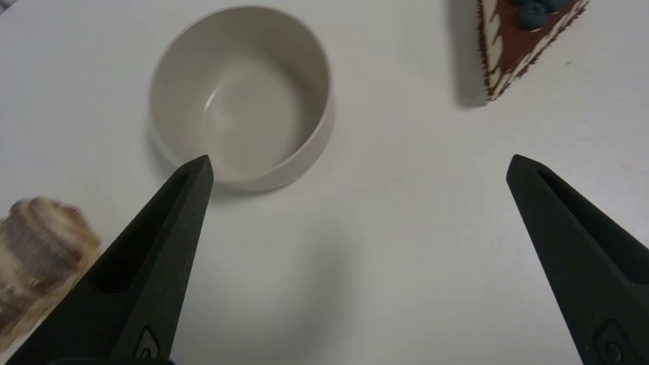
Measured point to point, the striped bread roll at (0, 265) and the point at (50, 247) are 34 mm apart.
From where the picture was taken, the striped bread roll at (0, 265) is about 260 mm away.
Seen from the camera, the bowl at (321, 126) lies at a depth of 233 mm.
Of the point at (50, 247) and the point at (142, 24), the more distant from the viewpoint is the point at (142, 24).
In camera coordinates, the point at (147, 331) has a depth of 76 mm.
